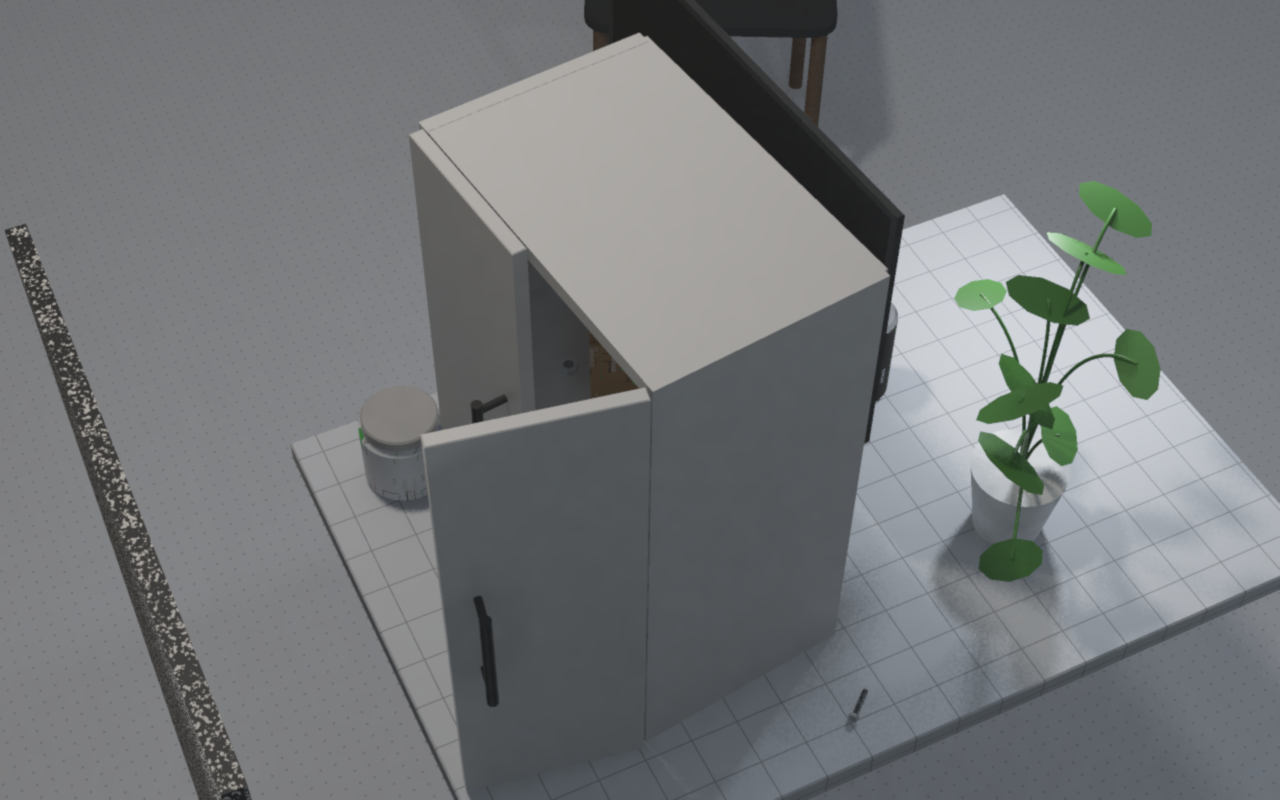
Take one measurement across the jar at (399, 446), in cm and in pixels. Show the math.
True span ≈ 12.1 cm
Edge pixels: (399, 386), (399, 499)
Span in the image = 499 − 386 = 113 px
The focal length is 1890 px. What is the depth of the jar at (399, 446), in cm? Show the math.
Depth = focal length × true span ÷ span in the image = 1890 × 12.1 ÷ 113 = 202.4 cm
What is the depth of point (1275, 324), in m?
3.419
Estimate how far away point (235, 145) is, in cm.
371.2
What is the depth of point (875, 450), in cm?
208.1
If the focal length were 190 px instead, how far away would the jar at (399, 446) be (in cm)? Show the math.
Depth = focal length × true span ÷ span in the image = 190 × 12.1 ÷ 113 = 20.3 cm
